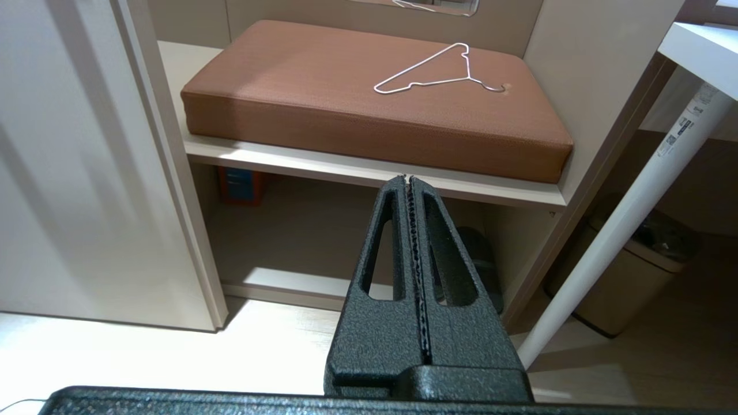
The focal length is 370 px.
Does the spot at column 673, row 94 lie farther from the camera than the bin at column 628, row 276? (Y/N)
N.
